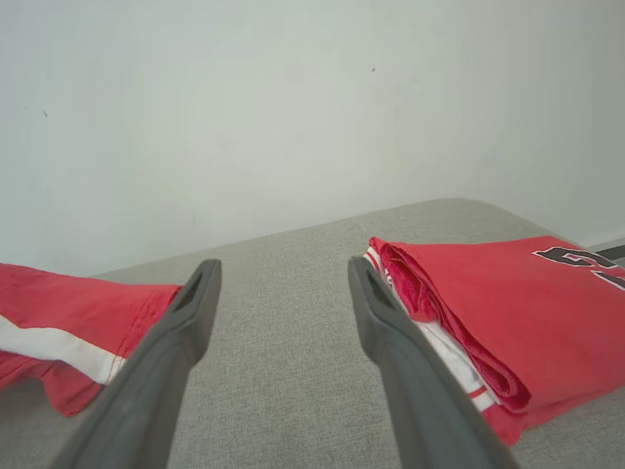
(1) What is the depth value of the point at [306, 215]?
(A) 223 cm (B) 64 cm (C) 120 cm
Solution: (B)
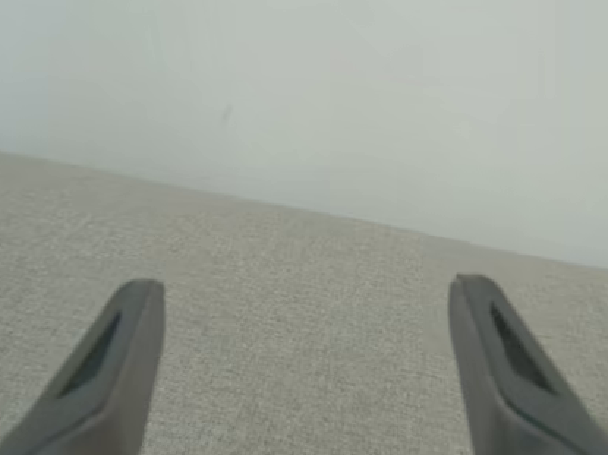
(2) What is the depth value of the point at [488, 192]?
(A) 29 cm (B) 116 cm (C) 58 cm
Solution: (C)
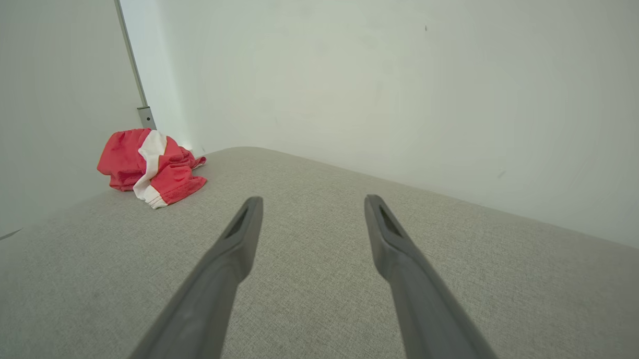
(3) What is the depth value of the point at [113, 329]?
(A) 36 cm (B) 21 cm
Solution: (B)
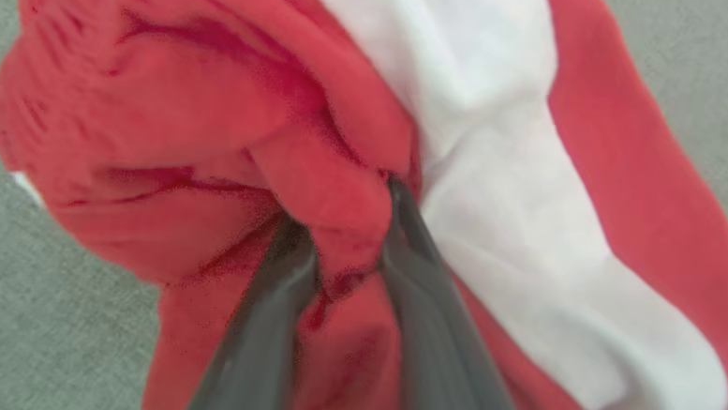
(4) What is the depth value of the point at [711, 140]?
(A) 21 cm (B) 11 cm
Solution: (A)
